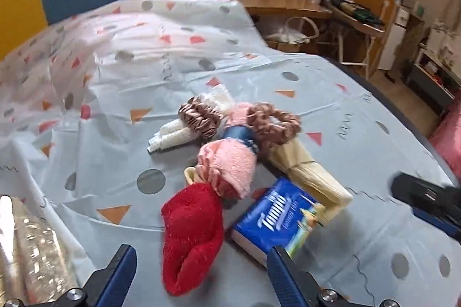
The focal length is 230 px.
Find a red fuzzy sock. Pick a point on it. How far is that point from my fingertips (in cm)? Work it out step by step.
Where the fingertips would meet: at (200, 246), depth ≈ 13.1 cm
Red fuzzy sock: at (193, 216), depth ≈ 18.0 cm
Ahead = object depth - fingertip depth = 18.0 - 13.1 = 4.9 cm
Right of the fingertips ≈ -0.6 cm
Down from the fingertips ≈ -1.1 cm
Total distance = √(ahead² + right² + down²) = √(4.9² + (-0.6)² + (-1.1)²) = 5.1 cm
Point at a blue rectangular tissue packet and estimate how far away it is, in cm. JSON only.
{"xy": [283, 218], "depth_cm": 18.3}
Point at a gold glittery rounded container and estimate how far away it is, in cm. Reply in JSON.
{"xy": [9, 253], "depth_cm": 9.9}
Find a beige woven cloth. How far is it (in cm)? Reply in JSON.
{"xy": [291, 158], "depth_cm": 22.3}
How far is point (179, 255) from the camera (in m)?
0.18
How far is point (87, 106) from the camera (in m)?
0.26
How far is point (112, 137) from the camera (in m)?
0.26
